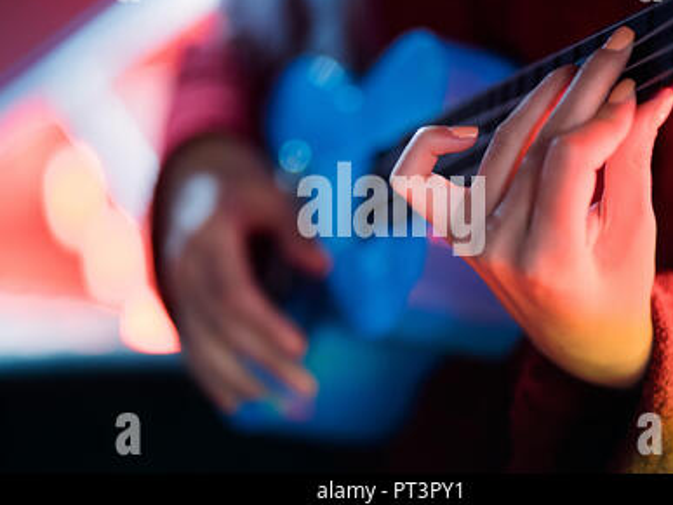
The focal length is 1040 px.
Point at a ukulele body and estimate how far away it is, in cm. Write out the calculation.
Location: (374, 272)
Edges: (364, 439), (399, 39)
Size in pixels = sqrt((399 - 364)^2 + (439 - 39)^2) = 402 px
Actual size ≈ 24.9 cm
Distance from the camera = focal length * actual size / size in pixels = 1040 * 24.9 / 402 = 64.4 cm
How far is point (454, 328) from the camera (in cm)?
57.6
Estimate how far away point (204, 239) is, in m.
0.683
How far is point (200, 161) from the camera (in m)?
0.739
